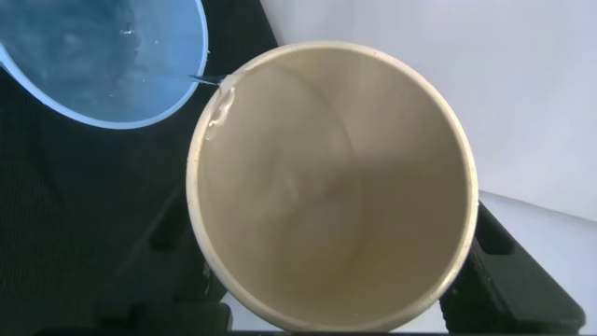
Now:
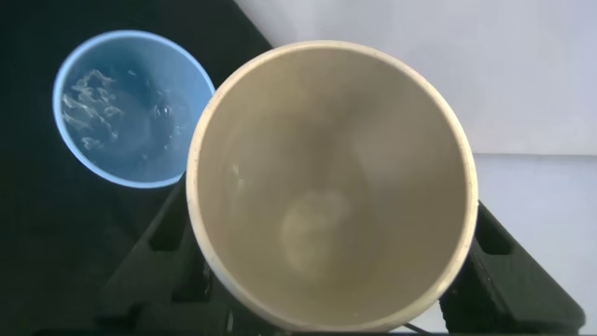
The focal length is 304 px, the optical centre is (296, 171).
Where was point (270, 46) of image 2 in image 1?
[263, 8]
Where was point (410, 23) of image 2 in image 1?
[410, 33]
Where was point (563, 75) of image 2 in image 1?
[519, 125]
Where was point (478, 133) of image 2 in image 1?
hidden
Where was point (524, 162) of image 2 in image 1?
hidden
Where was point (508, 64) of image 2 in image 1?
[481, 102]
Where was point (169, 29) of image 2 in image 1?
out of view
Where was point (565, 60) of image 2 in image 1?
[525, 112]
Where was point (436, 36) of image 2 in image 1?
[428, 54]
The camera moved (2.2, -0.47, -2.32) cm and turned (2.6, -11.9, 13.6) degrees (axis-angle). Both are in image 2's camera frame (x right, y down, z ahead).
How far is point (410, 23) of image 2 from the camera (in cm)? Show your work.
Same point in image 1: (410, 33)
Lens distortion: small
Without the rotation = (410, 33) rotated by (-2.6, 11.9, -13.6) degrees = (446, 5)
Shift in x = 446 - 410 = 36 px
Pixels from centre = 446 - 296 = 150 px
Depth = (focal length × move right - pixels from centre × move ahead) / shift = (304 × 2.2 - 150 × (-2.32)) / 36 = (668.8 - (-348)) / 36 = 1016.8 / 36 = 28.2 cm
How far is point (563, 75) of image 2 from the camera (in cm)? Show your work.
Same point in image 1: (519, 125)
Lens distortion: small
Without the rotation = (519, 125) rotated by (-2.6, 11.9, -13.6) degrees = (611, 62)
Shift in x = 611 - 563 = 48 px
Pixels from centre = 611 - 296 = 315 px
Depth = (focal length × move right - pixels from centre × move ahead) / shift = (304 × 2.2 - 315 × (-2.32)) / 48 = (668.8 - (-730.8)) / 48 = 1399.6 / 48 = 29.2 cm
